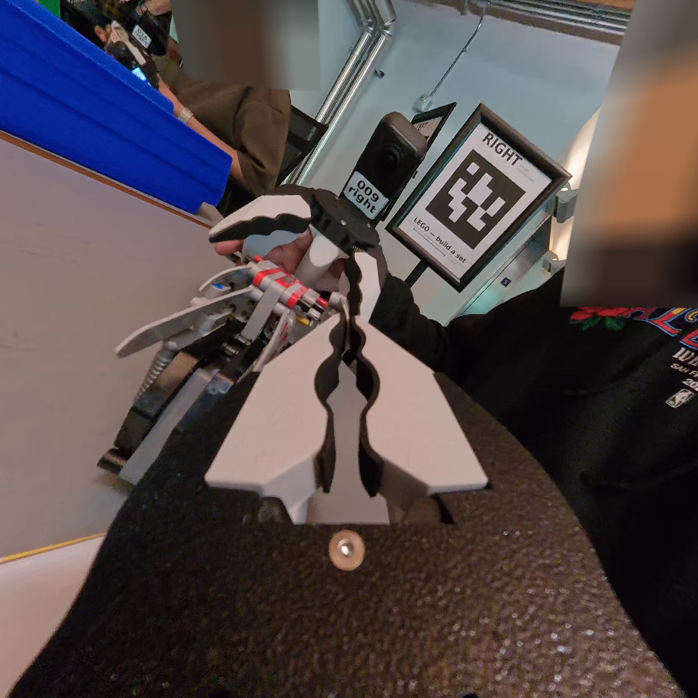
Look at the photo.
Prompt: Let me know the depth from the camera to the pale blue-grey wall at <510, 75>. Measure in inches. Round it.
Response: 97 in

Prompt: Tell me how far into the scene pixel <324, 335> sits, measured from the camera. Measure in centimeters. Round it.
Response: 12 cm

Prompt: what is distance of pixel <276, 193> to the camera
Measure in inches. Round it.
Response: 9 in

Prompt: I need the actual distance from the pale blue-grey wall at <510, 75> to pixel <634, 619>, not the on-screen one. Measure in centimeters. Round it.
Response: 354 cm

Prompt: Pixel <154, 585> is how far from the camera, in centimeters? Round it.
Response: 5 cm

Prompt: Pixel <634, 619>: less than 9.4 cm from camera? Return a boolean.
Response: false

